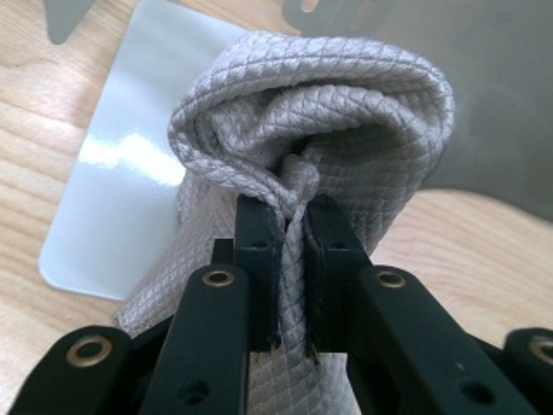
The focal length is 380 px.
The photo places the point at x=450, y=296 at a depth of 174 millimeters.
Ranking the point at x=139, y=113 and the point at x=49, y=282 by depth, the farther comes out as the point at x=139, y=113.
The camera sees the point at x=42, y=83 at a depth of 144 millimeters.
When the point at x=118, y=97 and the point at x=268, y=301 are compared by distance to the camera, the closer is the point at x=268, y=301.
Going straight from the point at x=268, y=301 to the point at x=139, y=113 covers 110 millimeters.
